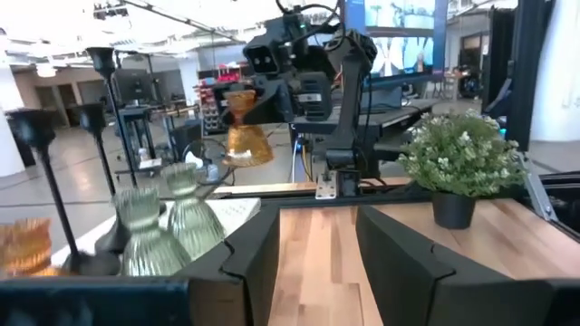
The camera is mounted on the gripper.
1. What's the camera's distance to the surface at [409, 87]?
127.0 centimetres
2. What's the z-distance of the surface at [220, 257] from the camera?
6.6 centimetres
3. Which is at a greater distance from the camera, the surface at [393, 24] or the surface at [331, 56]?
the surface at [393, 24]
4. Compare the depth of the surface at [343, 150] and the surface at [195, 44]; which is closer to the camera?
the surface at [343, 150]
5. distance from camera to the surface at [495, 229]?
55.6 centimetres
